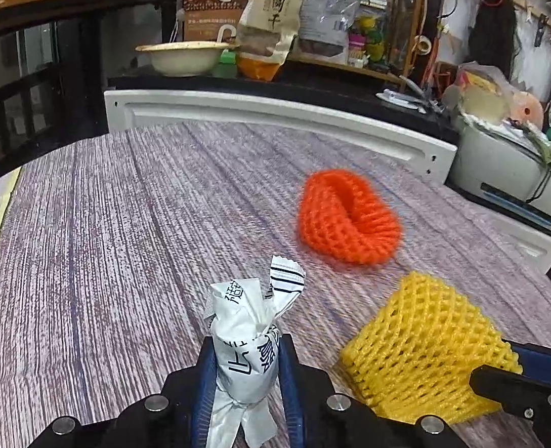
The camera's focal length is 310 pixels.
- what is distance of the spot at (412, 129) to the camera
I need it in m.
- 0.551m
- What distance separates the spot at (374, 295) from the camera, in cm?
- 21.2cm
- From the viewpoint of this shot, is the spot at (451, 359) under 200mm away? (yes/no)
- Yes
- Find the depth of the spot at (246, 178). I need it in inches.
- 12.5in
